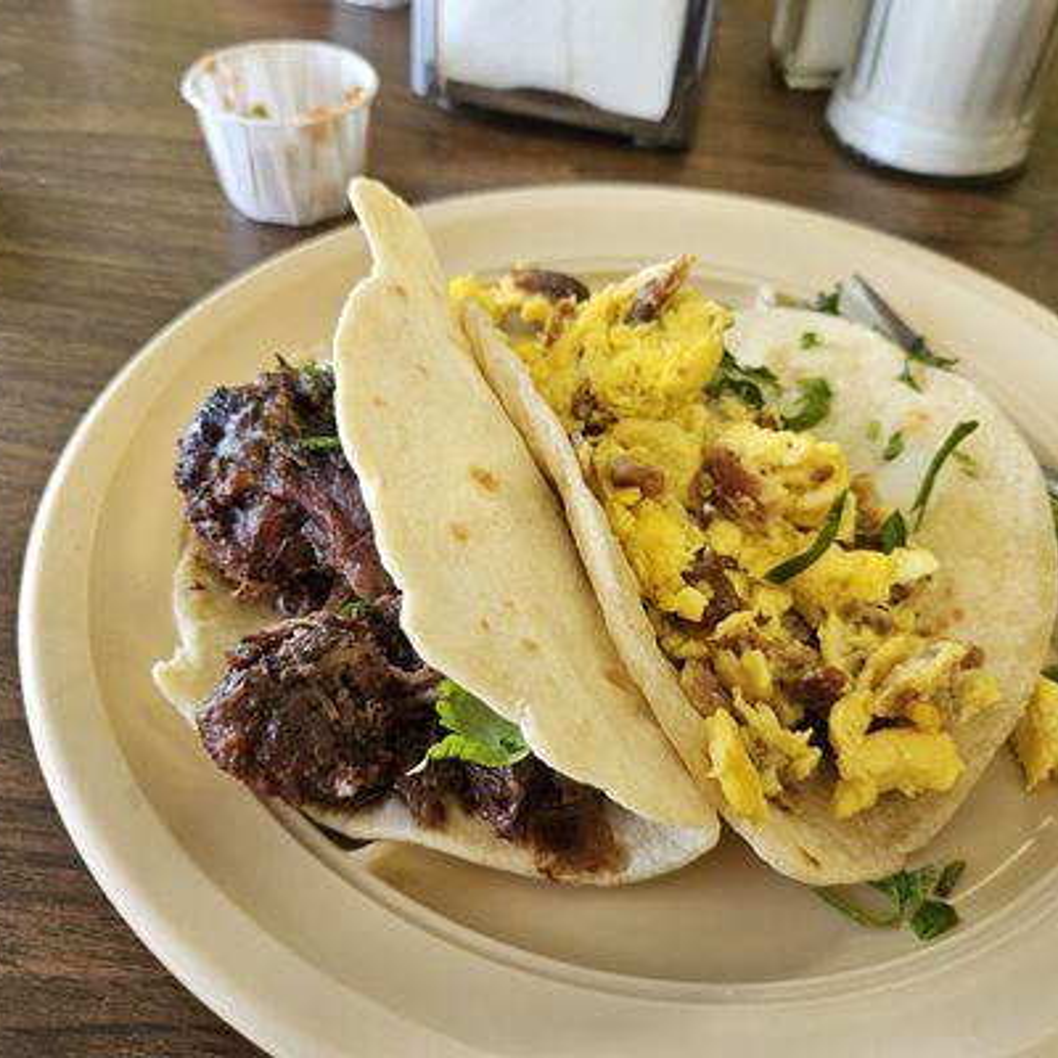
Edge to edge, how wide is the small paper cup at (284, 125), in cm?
4.8
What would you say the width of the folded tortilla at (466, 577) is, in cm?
7.1
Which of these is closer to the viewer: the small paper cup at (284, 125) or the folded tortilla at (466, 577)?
folded tortilla
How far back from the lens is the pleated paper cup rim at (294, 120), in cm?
39.1
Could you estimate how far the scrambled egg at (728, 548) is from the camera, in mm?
295
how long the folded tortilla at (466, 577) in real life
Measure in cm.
12.3
